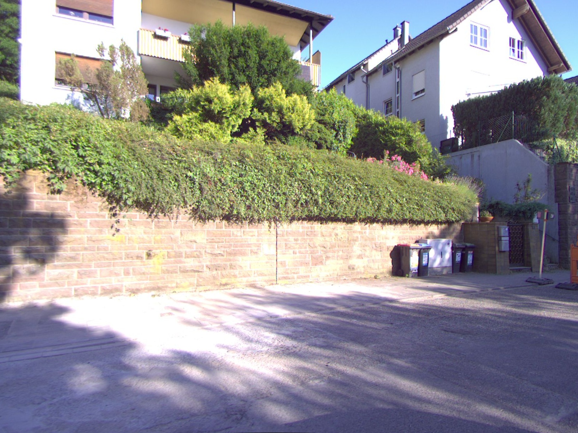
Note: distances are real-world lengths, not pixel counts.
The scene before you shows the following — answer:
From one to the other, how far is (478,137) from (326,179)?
1249 cm

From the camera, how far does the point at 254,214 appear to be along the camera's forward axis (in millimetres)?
8233

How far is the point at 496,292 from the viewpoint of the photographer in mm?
8260

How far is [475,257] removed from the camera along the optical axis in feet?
39.6

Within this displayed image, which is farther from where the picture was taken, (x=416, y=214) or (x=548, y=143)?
(x=548, y=143)

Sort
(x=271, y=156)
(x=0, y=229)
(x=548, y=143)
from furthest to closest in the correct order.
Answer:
(x=548, y=143)
(x=271, y=156)
(x=0, y=229)

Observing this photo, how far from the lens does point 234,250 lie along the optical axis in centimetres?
808

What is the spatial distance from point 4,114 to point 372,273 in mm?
8955

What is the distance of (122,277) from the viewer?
267 inches

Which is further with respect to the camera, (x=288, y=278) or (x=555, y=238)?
(x=555, y=238)

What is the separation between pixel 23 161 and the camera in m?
6.04

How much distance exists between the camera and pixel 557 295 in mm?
7832

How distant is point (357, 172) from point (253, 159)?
3.15 m

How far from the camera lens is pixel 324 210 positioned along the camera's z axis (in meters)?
9.17

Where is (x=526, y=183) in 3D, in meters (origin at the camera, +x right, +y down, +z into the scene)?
(9.63, -1.27, 14.81)

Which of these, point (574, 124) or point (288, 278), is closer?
point (288, 278)

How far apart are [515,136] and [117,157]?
16399 millimetres

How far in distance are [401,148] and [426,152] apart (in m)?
1.20

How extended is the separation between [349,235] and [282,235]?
2181 millimetres

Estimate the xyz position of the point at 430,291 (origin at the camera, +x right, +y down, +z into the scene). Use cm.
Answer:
(313, 159, 796)

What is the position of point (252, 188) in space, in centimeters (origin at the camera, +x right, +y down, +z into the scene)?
(-85, -62, 816)

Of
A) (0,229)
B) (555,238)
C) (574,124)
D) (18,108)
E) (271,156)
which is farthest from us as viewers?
(574,124)

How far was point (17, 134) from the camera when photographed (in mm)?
5935
